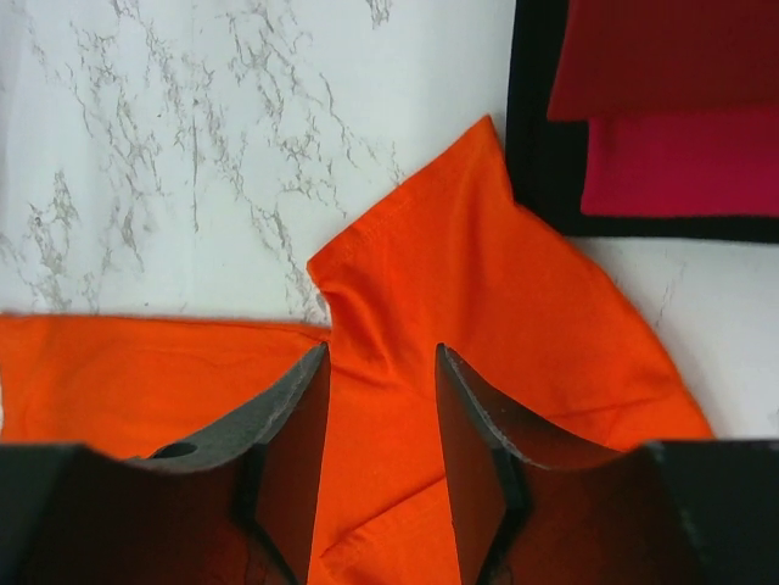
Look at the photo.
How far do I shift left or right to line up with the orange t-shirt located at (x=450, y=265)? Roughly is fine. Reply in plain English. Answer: I'd say 4 cm to the right.
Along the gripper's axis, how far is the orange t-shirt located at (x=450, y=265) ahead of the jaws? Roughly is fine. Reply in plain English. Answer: Looks like 12 cm.
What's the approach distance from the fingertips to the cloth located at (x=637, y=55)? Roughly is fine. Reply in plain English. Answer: Estimated 11 cm.
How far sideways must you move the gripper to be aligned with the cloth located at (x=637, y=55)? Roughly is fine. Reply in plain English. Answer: 10 cm to the right, roughly.
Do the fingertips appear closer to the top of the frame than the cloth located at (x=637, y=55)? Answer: No.
